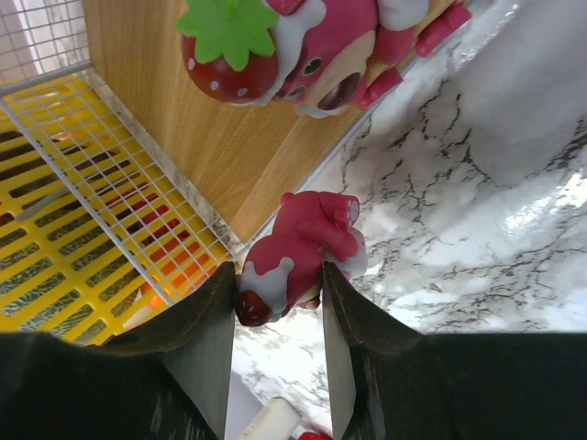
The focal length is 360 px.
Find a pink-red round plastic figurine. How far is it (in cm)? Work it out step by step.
Location: (313, 233)
Opposite edges: (288, 193), (304, 307)
Size in pixels = sqrt((304 - 288)^2 + (307 - 193)^2) = 115 px
Physical size: about 4.9 cm
Distance from the camera = focal length * physical size / size in pixels = 360 * 4.9 / 115 = 15.3 cm
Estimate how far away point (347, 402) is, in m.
0.07
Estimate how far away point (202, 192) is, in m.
0.28
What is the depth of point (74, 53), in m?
0.27
